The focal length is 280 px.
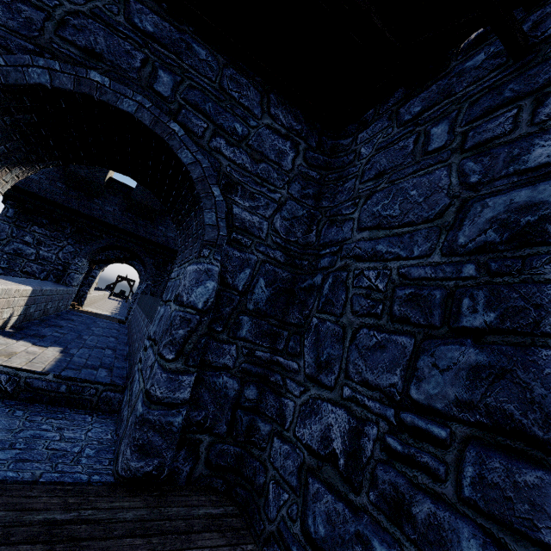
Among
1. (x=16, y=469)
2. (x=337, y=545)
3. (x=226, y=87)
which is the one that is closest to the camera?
(x=337, y=545)

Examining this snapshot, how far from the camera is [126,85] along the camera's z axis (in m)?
3.43

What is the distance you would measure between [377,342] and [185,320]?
7.28ft

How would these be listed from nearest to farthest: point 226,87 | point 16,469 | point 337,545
point 337,545
point 16,469
point 226,87

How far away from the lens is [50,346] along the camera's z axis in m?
6.07

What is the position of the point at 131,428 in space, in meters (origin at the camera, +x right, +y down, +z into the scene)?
(-1.70, 1.80, 3.25)

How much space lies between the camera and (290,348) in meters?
3.93

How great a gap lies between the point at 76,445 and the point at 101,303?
31.7 meters

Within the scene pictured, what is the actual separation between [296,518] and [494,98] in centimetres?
453

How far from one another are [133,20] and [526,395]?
5.50 m

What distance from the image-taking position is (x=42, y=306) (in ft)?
27.8

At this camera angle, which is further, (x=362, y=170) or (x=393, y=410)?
(x=362, y=170)

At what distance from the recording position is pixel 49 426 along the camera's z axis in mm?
3873

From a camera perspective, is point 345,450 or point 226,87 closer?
point 345,450

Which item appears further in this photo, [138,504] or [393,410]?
[138,504]

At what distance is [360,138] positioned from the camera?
443 centimetres

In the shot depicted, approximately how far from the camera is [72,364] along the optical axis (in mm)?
5383

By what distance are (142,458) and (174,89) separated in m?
4.59

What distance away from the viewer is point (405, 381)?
92.4 inches

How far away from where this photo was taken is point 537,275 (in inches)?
72.4

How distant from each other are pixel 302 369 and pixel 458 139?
3.09 m

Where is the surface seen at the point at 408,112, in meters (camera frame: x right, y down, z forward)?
(1.75, -2.15, 3.63)

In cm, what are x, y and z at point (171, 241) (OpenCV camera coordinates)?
(-544, -178, 1445)
